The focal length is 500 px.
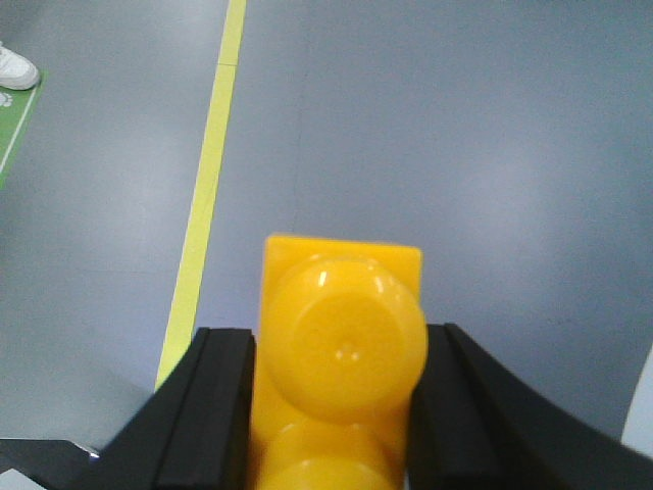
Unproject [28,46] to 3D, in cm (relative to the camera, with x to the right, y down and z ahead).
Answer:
(-86.6, -53.3, 148.5)

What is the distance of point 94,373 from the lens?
1.063 m

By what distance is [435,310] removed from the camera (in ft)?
3.865

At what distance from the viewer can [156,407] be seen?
93 millimetres

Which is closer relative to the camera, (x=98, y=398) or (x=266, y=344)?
(x=266, y=344)

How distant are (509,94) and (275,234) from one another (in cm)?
84.3

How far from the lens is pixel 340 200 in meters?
1.296

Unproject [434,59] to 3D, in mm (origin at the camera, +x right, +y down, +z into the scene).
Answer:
(334, -522, 1564)

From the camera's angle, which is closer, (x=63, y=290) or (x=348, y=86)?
(x=63, y=290)

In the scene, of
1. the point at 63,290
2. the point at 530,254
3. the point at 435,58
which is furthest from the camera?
the point at 435,58

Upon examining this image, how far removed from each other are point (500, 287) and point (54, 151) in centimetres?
117.6

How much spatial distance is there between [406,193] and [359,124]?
0.829 ft

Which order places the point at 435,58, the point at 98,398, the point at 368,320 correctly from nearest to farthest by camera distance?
the point at 368,320
the point at 98,398
the point at 435,58

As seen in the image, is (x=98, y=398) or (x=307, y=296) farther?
(x=98, y=398)

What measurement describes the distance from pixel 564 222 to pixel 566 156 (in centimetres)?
22.0

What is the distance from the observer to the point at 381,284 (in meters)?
0.094

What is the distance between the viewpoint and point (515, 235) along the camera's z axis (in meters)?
1.294

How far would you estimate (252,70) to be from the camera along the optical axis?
4.874 ft

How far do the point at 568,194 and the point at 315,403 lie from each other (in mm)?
1445

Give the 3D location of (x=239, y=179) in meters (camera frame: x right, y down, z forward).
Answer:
(-0.222, -0.129, 1.304)

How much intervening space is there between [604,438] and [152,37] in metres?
1.667

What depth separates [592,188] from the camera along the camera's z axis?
1387 mm

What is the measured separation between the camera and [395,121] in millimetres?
1435
